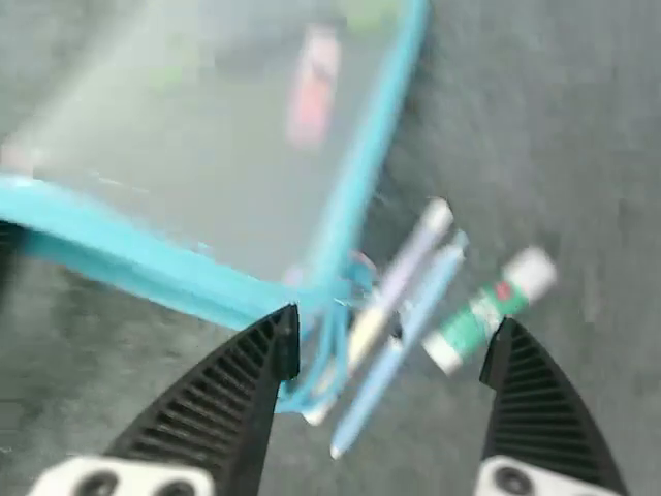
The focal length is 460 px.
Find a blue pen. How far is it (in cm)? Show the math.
Position in the image: (446, 262)
Endpoints: (335, 457), (463, 233)
Span in pixels = sqrt((463 - 335)^2 + (457 - 233)^2) = 258 px
True span: about 14.8 cm
Depth = focal length * true span / span in pixels = 460 * 14.8 / 258 = 26.4 cm
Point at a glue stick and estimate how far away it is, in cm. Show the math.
Position in the image: (529, 276)
Endpoints: (434, 359), (549, 258)
Span in pixels = sqrt((549 - 434)^2 + (359 - 258)^2) = 153 px
True span: about 8.9 cm
Depth = focal length * true span / span in pixels = 460 * 8.9 / 153 = 26.8 cm
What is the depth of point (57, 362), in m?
0.266
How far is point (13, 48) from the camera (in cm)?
27.5
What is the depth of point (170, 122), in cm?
26.8
